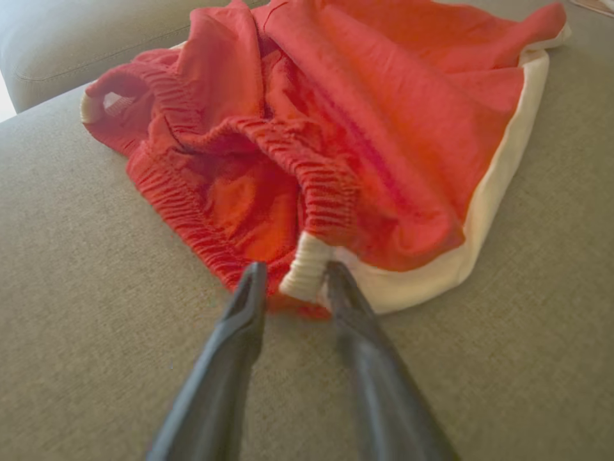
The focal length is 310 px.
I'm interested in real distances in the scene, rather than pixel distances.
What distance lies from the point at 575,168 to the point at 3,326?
0.260m

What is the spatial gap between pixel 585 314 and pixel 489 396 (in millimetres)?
50

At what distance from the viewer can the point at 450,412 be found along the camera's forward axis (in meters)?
0.097

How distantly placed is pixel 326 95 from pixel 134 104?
106 mm

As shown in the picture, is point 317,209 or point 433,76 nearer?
point 317,209

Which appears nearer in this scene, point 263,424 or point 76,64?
point 263,424

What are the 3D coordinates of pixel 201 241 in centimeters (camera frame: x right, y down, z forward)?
(-4.1, 0.4, 12.1)

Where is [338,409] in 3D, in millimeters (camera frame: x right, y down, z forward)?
(9, 55, 97)

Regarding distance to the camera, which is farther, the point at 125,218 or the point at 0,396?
the point at 125,218

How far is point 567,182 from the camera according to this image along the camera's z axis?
0.477ft

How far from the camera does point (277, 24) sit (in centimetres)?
18.7

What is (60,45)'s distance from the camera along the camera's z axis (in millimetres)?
415

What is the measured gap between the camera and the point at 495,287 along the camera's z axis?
0.387 feet

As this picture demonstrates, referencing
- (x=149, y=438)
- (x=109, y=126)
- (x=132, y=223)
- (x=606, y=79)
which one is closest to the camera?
(x=149, y=438)

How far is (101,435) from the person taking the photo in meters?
0.093

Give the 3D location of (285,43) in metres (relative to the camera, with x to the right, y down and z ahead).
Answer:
(-0.012, -0.108, 0.176)

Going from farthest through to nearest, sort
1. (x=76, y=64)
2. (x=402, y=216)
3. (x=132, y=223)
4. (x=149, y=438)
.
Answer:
(x=76, y=64)
(x=132, y=223)
(x=402, y=216)
(x=149, y=438)

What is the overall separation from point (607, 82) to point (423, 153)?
16.1 cm

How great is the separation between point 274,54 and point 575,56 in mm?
206

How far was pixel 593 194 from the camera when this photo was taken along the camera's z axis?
0.142 m

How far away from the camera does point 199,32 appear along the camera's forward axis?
160mm

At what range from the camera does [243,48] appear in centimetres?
17.4

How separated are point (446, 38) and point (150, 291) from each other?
0.224 metres
